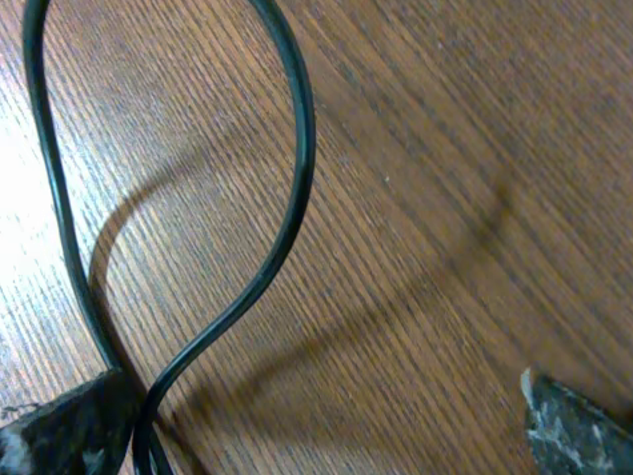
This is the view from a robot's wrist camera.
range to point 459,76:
11.4cm
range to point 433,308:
10.4cm
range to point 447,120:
11.2cm
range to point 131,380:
11.0cm
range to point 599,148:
10.6cm
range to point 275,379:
10.6cm
